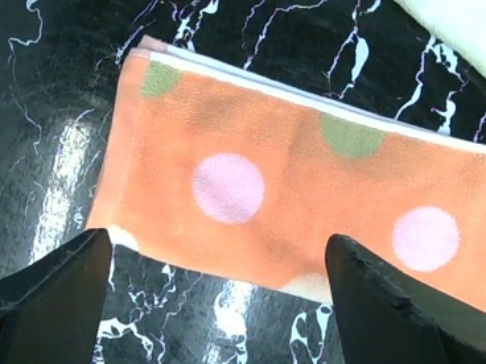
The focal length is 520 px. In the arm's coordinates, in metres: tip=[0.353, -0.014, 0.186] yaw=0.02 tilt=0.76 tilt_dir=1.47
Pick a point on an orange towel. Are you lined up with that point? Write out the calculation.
Orange towel: pixel (395, 242)
Where the gripper would land if it went straight down: (191, 180)
Gap right in the image ~ 0.132 m
Gap up in the image ~ -0.041 m
Image right, in the arm's axes = (cos(yaw), sin(yaw)) = (cos(0.02), sin(0.02)) = (1.000, 0.020)
Image up, in the arm's axes = (-sin(yaw), cos(yaw)) = (-0.020, 1.000)
Move = gap right * image right + gap up * image up = 0.132 * (1.000, 0.020) + (-0.041) * (-0.020, 1.000) = (0.133, -0.038) m
Target = tip + move = (0.353, -0.014) + (0.133, -0.038) = (0.486, -0.052) m
Distance to move = sqrt(0.133**2 + (-0.038)**2) = 0.138 m
Lined up (within 0.02 m)? 0.138 >= 0.02, so no
